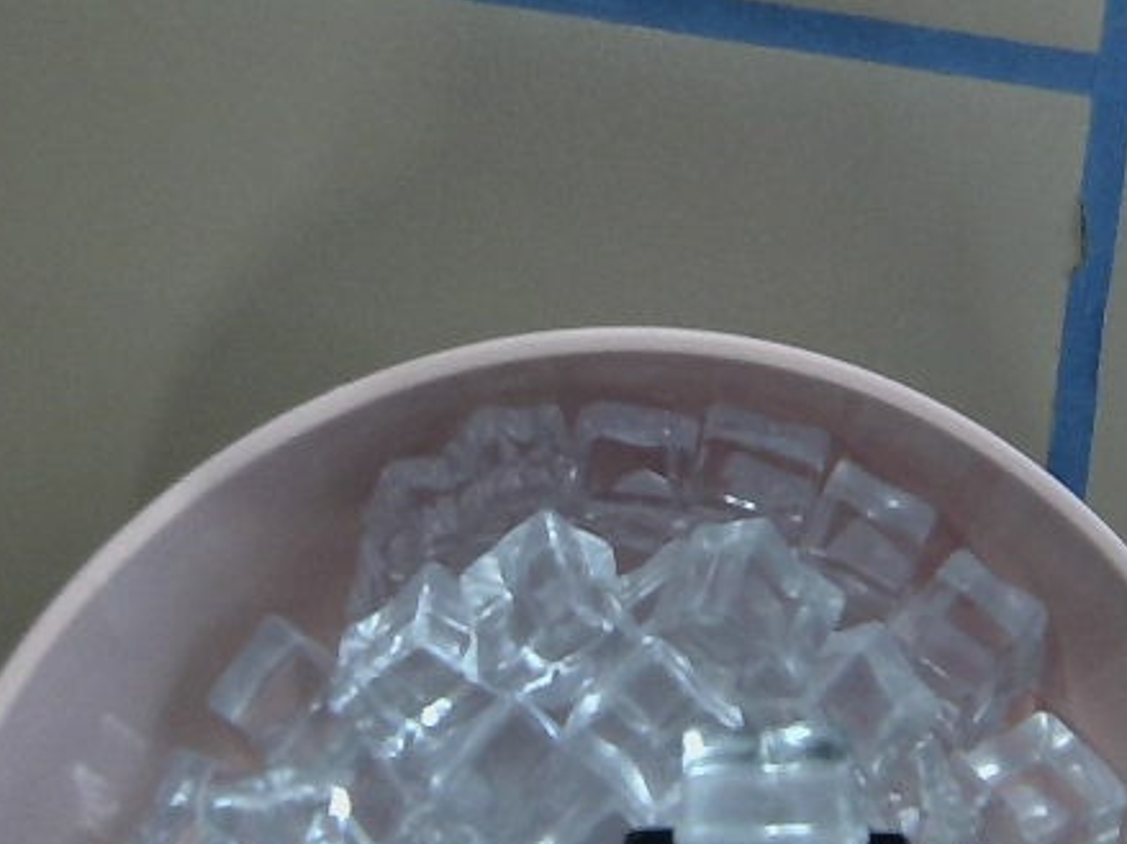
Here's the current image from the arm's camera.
- Let's figure out how wide the ice at x=974, y=632 is. (in cm)
- 2.8 centimeters
- How far from the camera would you say the ice at x=974, y=632 is? (in cm)
- 21.5 centimeters
